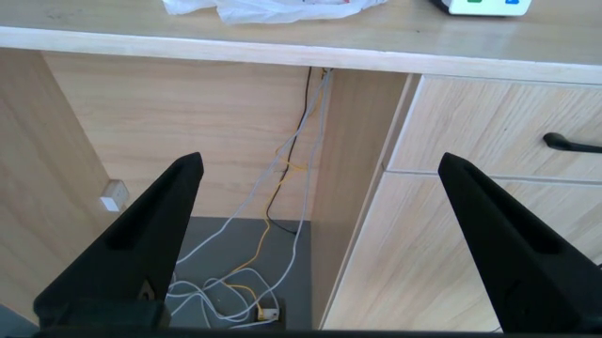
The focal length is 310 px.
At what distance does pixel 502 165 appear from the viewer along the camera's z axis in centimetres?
39.1

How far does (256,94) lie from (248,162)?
0.273 meters

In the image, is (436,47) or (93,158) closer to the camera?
(436,47)

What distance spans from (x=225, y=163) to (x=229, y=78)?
32.8 cm

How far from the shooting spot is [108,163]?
108.8 cm

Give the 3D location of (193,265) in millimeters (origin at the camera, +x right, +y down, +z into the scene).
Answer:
(-397, 326, 1146)

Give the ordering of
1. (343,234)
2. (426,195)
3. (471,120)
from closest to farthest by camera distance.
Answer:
1. (471,120)
2. (426,195)
3. (343,234)

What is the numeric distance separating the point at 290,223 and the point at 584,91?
3.444 ft

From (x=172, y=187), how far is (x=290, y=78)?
2.541ft

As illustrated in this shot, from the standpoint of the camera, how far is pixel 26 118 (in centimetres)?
77.0

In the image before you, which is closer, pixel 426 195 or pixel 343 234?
pixel 426 195

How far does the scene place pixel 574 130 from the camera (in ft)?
1.125

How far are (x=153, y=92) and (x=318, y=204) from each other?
1.959 feet

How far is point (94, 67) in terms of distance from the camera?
2.698ft

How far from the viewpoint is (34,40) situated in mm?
266

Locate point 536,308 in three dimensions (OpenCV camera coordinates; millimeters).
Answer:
(59, 32, 77)

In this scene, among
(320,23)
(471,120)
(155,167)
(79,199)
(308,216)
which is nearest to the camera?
(320,23)

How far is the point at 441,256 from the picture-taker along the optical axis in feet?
1.820

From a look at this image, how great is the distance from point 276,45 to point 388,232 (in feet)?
1.157

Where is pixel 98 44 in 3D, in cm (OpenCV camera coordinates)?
(-17.6, -11.6, 26.7)

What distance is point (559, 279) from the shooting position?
7.2cm

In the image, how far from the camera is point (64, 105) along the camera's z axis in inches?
34.86

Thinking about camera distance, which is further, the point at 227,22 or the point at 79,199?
the point at 79,199
